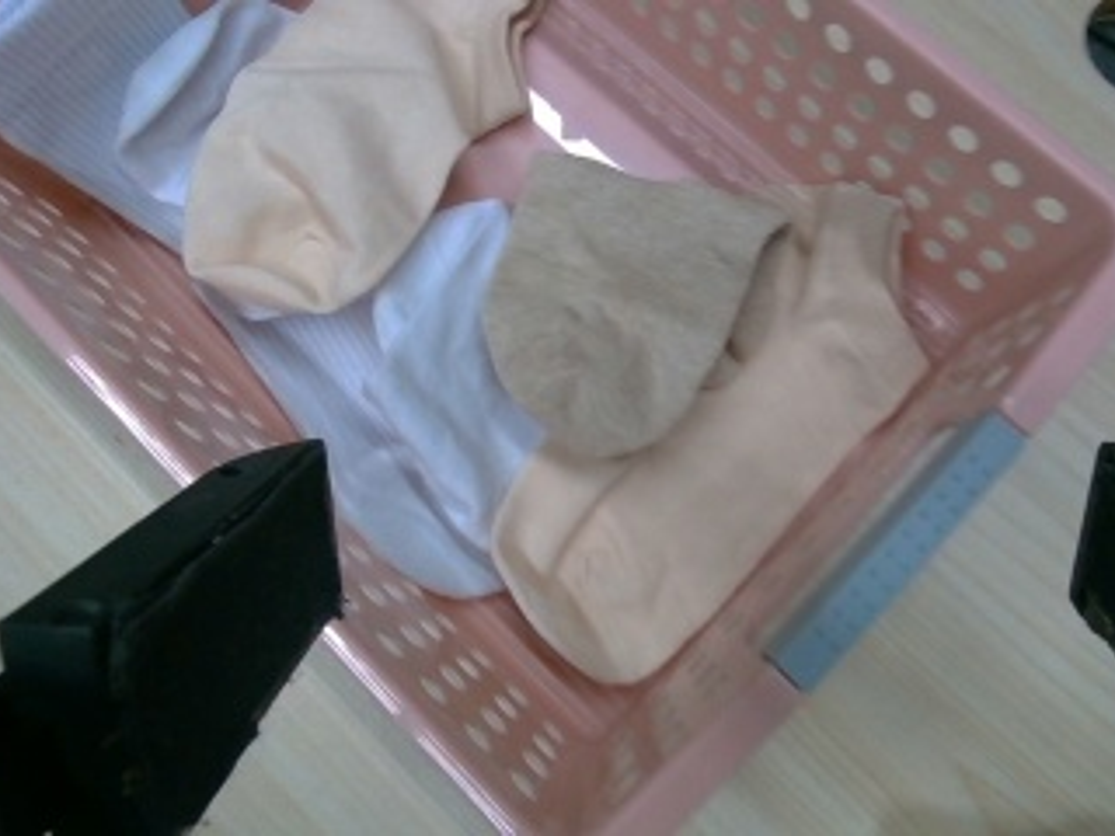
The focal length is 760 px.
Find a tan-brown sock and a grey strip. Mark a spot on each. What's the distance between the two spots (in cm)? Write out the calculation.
Tan-brown sock: at (621, 304), depth ≈ 24.9 cm
Grey strip: at (904, 552), depth ≈ 17.1 cm
Difference in the image plane ≈ 9.4 cm
Depth difference = 24.9 - 17.1 = 7.8 cm
Straight-line distance = √(difference in the image plane² + depth difference²) = √(9.4² + 7.8²) = 12.2 cm
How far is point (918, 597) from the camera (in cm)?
25.1
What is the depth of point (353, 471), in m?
0.238
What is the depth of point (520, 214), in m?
0.253
